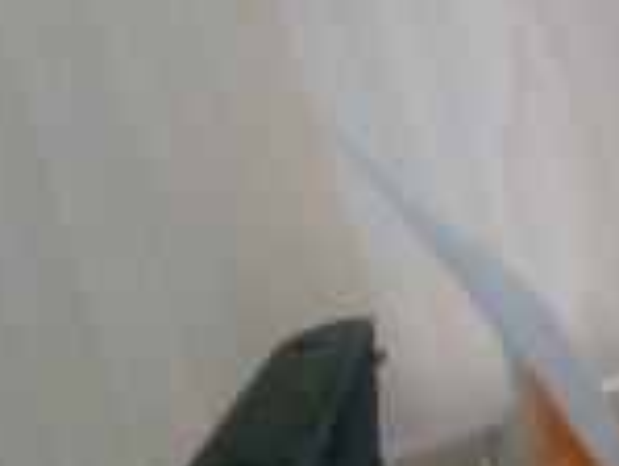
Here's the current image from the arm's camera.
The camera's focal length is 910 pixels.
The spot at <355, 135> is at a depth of 0.292 m.
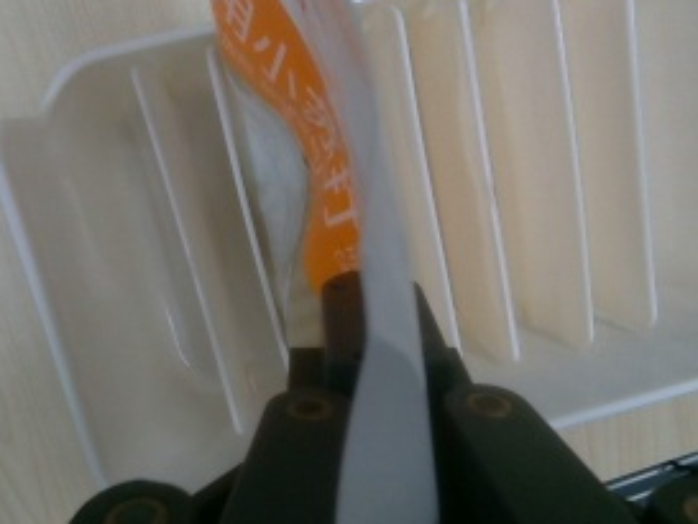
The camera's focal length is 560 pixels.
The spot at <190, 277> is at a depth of 0.238 m.
